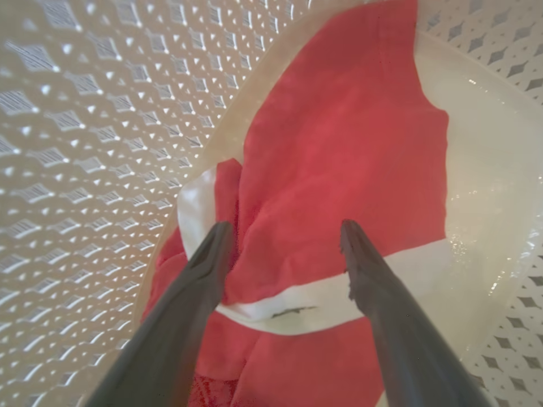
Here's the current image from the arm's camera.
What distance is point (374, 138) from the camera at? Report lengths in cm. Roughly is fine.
It's roughly 14cm from the lens.
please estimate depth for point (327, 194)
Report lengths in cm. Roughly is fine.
The depth is 13cm.
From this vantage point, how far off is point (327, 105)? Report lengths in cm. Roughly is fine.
That's 14cm.
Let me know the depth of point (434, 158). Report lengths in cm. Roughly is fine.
That's 14cm.
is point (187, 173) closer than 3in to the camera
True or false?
false
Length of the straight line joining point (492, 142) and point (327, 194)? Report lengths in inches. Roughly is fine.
Roughly 4in in a straight line.
